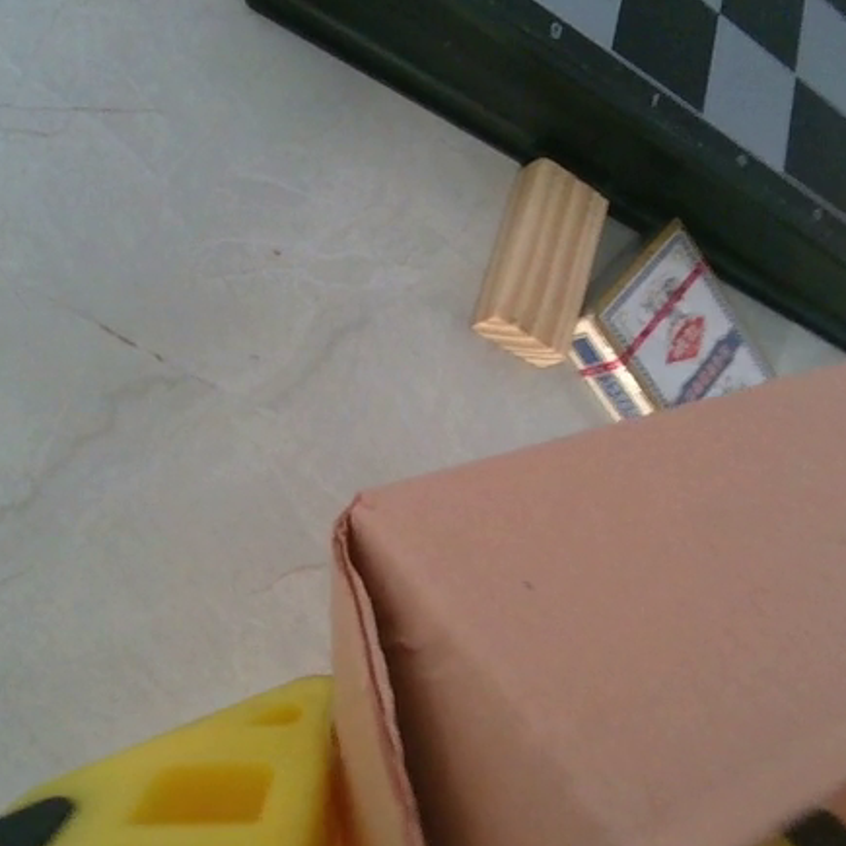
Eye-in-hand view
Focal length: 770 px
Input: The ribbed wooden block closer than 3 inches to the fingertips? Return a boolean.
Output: False
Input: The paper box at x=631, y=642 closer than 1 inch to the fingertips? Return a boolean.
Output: False
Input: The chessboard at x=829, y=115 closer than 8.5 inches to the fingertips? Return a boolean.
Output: False
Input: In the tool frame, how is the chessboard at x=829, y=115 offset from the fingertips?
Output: 6.0 inches to the right, 2.2 inches up and 9.0 inches forward
